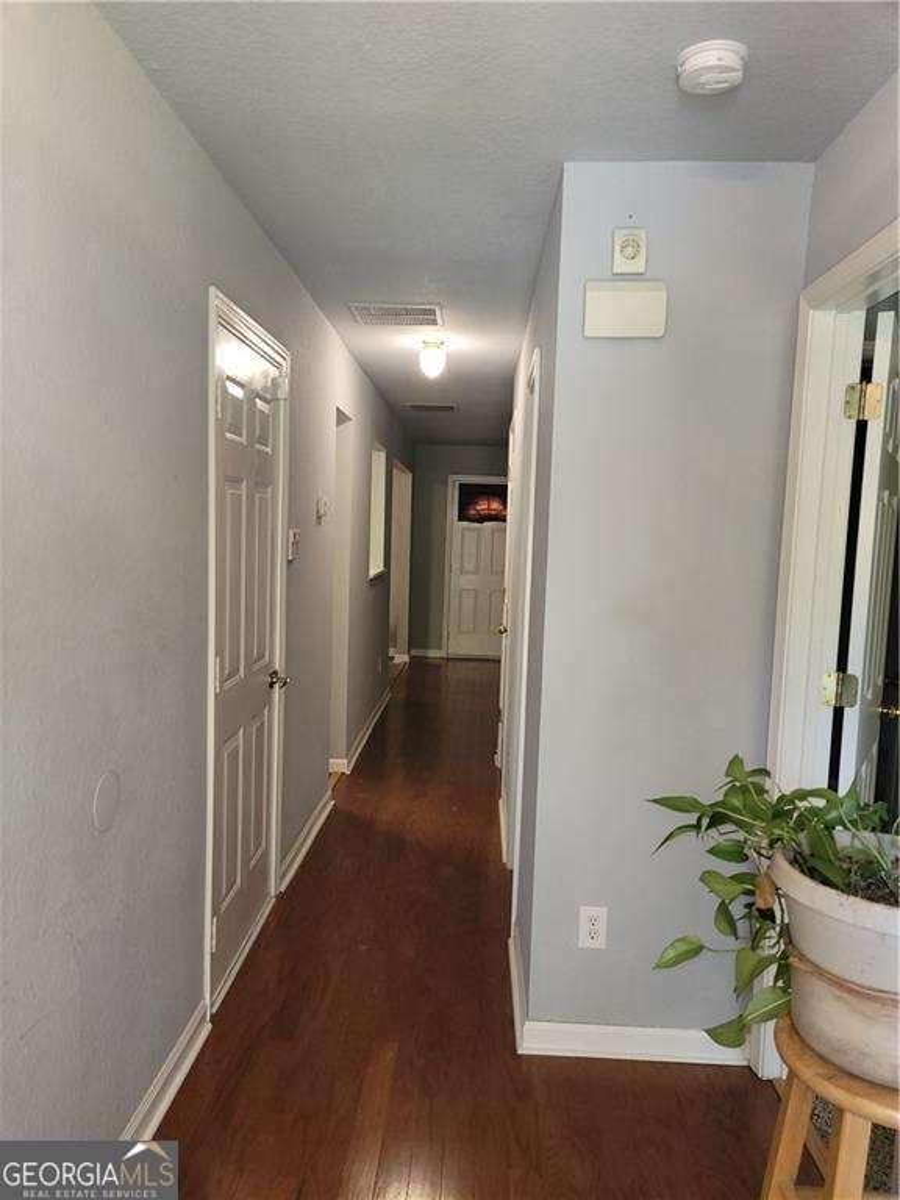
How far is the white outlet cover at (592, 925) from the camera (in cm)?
214.5
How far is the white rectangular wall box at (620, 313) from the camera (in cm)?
199.5
